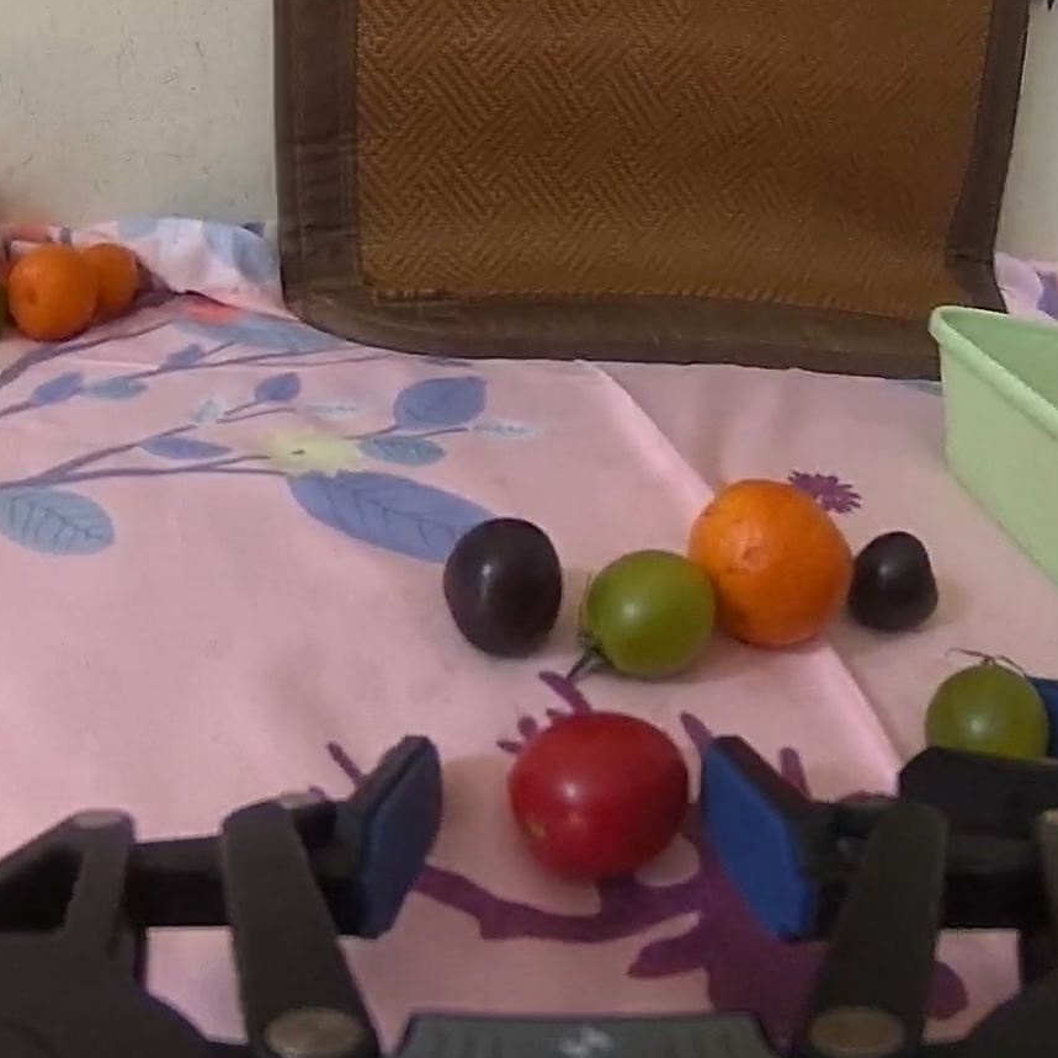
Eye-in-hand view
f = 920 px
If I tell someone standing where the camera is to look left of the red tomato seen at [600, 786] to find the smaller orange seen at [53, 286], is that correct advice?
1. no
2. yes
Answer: 2
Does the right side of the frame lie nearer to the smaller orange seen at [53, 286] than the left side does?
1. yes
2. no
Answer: 2
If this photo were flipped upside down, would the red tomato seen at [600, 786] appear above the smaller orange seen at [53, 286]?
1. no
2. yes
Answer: 2
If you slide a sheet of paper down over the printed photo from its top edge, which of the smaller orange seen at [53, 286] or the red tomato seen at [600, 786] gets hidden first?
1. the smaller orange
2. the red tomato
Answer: 1
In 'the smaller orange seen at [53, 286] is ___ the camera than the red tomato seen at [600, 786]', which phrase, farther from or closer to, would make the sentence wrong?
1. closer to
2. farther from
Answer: 1
